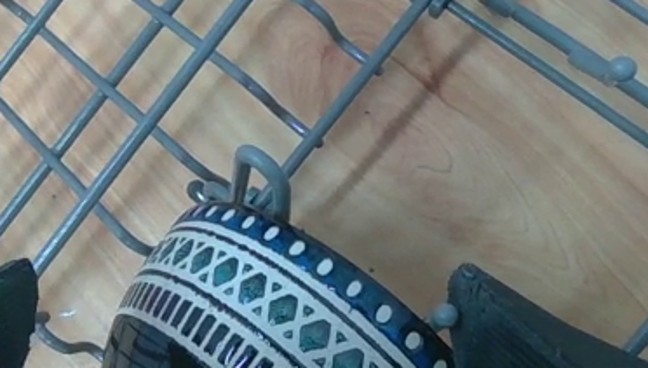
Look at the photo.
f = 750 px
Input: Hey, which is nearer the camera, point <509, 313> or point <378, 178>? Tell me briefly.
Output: Of point <378, 178> and point <509, 313>, the one nearer the lens is point <509, 313>.
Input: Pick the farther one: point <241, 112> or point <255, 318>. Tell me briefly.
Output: For point <241, 112> versus point <255, 318>, the deeper object is point <241, 112>.
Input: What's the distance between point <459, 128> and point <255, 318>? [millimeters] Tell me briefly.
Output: A straight line from point <459, 128> to point <255, 318> would be 146 mm long.
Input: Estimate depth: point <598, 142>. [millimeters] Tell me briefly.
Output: Looking through the camera, point <598, 142> is about 259 mm away.
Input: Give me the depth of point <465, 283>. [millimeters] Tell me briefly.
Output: From where the picture was taken, point <465, 283> is about 143 mm away.
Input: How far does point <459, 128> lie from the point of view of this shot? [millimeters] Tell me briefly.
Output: In this image, the depth of point <459, 128> is roughly 267 mm.
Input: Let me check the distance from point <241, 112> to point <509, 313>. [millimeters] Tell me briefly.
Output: Going straight from point <241, 112> to point <509, 313> covers 177 mm.
